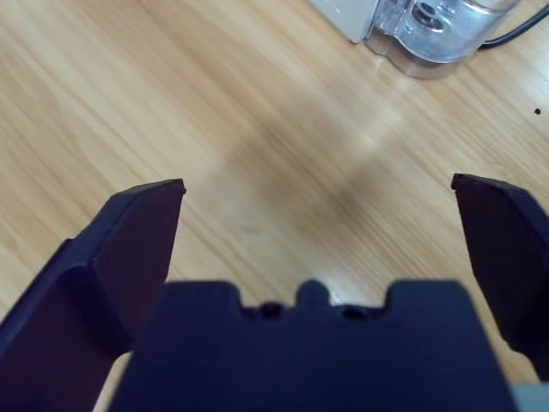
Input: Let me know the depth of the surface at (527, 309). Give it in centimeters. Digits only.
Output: 7.6
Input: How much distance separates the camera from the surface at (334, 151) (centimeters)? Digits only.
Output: 25.0
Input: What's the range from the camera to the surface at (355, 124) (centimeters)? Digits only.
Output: 25.2
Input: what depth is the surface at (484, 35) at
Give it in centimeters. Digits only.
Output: 20.4
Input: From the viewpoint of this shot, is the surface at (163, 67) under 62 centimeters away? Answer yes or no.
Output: Yes.
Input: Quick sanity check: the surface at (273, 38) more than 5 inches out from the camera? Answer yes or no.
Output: Yes.
